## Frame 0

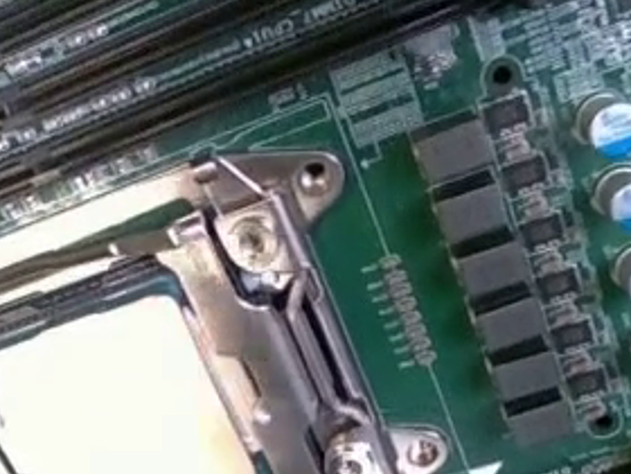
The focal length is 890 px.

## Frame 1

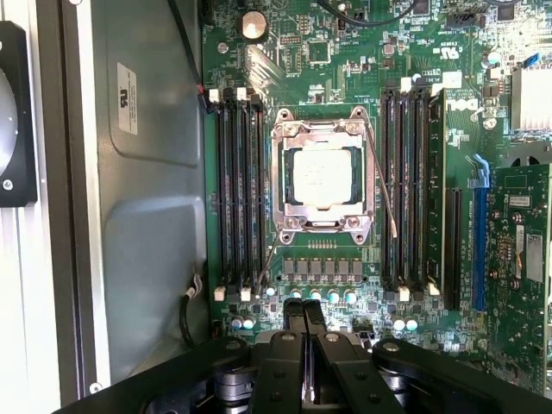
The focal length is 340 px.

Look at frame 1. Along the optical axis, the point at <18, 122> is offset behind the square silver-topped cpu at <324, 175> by 4.3 cm.
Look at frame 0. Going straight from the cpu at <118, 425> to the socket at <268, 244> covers 4.4 cm.
